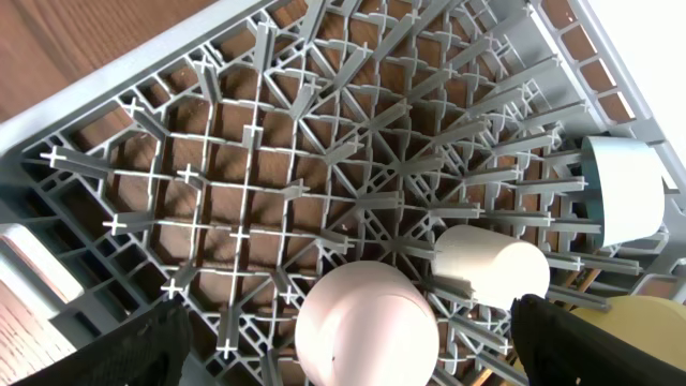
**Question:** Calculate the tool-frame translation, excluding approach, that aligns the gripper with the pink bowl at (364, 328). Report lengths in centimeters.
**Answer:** 1 centimeter right; 13 centimeters down.

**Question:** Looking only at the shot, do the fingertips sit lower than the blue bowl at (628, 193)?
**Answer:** Yep.

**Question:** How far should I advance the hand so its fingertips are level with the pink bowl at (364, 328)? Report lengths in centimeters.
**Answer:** 11 centimeters.

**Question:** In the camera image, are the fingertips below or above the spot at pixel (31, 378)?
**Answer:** The fingertips appear above the spot at pixel (31, 378) in the camera image.

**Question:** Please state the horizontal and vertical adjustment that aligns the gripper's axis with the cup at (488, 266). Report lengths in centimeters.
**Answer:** Go 12 centimeters right and 11 centimeters down.

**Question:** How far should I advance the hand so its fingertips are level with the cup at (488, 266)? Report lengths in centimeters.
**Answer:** 16 centimeters.

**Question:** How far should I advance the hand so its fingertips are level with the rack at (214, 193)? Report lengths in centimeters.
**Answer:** 21 centimeters.

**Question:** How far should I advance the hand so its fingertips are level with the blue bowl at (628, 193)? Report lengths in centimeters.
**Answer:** 22 centimeters.

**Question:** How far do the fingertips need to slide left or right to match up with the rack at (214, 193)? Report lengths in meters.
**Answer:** 0.12 meters left.

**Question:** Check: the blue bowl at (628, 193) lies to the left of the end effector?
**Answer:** Nope.

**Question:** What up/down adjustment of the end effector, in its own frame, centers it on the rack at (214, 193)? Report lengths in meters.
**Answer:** Move the gripper 0.07 meters down.

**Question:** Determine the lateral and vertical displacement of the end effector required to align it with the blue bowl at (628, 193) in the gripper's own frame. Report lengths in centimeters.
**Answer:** 26 centimeters right; 7 centimeters down.

